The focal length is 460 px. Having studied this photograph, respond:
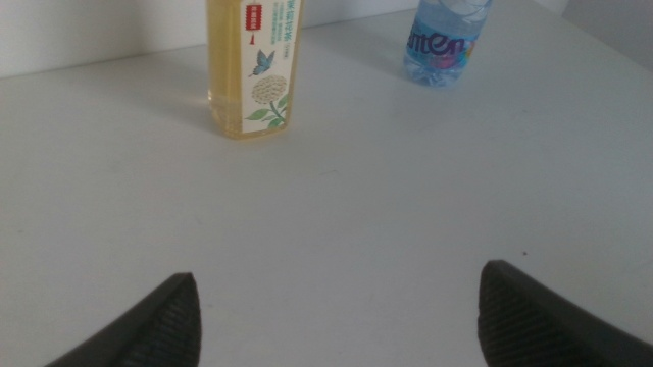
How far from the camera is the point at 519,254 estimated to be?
0.341 m

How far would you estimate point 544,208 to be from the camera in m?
0.378

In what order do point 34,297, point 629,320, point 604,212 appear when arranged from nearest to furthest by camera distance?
point 34,297
point 629,320
point 604,212

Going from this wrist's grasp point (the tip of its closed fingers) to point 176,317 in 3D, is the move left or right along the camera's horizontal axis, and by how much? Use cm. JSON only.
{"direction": "left", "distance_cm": 3.8}

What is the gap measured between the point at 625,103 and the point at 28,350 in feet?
1.901

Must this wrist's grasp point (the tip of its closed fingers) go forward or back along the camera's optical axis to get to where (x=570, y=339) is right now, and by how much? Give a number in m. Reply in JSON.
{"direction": "back", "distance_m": 0.039}

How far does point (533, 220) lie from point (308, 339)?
0.207 meters

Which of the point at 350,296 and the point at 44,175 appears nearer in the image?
the point at 350,296

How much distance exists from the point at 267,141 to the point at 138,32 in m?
0.172

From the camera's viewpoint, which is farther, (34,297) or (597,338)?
(34,297)

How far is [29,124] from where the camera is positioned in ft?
1.180

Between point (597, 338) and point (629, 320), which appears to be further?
point (629, 320)

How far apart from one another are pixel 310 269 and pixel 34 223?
0.181 metres

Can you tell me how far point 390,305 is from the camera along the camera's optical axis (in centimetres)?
29.3

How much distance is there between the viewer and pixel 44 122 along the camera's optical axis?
1.193 feet

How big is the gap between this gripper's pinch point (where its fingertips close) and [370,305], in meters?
0.180

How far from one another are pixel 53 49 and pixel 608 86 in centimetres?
57.5

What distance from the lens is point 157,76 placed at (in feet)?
1.395

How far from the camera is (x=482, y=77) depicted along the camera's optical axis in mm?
505

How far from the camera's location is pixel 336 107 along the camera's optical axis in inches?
17.05

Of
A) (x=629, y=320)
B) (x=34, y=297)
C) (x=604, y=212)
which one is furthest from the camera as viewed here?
(x=604, y=212)

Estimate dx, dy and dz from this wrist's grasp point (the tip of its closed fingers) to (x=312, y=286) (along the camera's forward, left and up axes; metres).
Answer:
(0.176, 0.016, -0.036)

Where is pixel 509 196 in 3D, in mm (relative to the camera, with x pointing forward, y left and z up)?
(382, -147, -8)

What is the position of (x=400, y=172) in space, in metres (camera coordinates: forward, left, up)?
(0.384, -0.058, 0.011)

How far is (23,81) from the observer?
15.52 inches

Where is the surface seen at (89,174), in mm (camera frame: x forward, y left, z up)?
(334, 174, 8)

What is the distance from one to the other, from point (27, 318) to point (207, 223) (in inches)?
4.51
